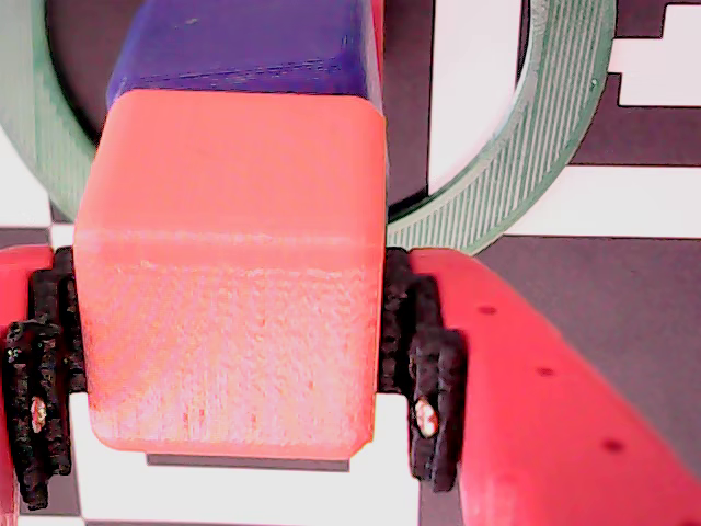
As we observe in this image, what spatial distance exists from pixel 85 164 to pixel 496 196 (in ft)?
0.221

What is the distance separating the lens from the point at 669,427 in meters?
0.137

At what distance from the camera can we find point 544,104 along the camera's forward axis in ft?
0.364

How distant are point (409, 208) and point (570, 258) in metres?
0.030

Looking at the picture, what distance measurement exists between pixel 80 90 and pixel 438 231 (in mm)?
62

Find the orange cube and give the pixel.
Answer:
[231, 273]

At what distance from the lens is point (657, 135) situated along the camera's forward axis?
0.113 meters

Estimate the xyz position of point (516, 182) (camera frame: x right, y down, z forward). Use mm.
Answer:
(23, -12, 116)

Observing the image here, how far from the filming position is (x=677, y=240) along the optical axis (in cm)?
12.1

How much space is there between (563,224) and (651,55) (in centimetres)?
3.0

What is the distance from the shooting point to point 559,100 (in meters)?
0.110

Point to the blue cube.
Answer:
(252, 43)

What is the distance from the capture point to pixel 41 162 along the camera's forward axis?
115 millimetres

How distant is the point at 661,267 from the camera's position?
4.89 inches

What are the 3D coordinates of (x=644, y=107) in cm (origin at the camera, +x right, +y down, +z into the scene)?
(4.3, -2.4, 11.1)

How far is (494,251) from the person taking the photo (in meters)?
0.122
